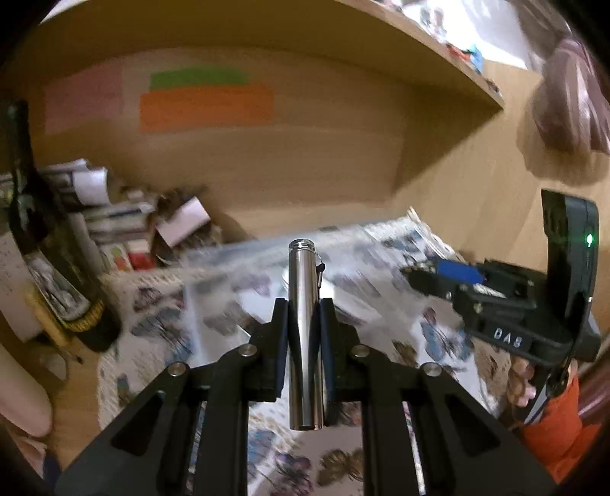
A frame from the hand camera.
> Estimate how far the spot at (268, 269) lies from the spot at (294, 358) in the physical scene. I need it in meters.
0.261 meters.
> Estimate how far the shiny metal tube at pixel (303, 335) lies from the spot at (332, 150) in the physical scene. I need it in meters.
0.382 meters.
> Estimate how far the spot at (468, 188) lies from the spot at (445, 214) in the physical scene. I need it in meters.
0.077 meters.
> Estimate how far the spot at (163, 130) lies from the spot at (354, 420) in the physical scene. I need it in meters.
0.429 meters.
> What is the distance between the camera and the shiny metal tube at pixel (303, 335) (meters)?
0.103 meters.
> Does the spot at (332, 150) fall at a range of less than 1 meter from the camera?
Yes.
